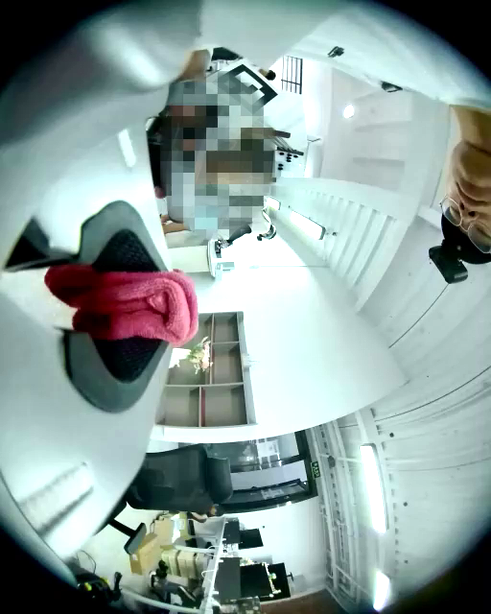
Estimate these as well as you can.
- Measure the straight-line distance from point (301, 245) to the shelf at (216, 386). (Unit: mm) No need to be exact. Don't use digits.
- three thousand forty-seven millimetres
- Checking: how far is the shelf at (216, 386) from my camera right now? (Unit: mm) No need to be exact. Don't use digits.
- eight hundred fifty-seven millimetres
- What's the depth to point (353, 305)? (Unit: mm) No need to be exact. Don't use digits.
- one thousand six hundred forty-one millimetres
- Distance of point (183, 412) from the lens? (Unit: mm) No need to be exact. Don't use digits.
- eight hundred millimetres
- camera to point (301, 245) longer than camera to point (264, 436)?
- yep
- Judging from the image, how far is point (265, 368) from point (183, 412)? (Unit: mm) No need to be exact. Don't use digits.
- six hundred sixty-two millimetres
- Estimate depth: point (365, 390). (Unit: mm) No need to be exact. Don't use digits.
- nine hundred sixteen millimetres
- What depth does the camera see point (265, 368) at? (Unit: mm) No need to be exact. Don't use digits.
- one thousand sixty-eight millimetres
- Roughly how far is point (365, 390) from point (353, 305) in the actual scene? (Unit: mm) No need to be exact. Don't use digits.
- one thousand one hundred one millimetres
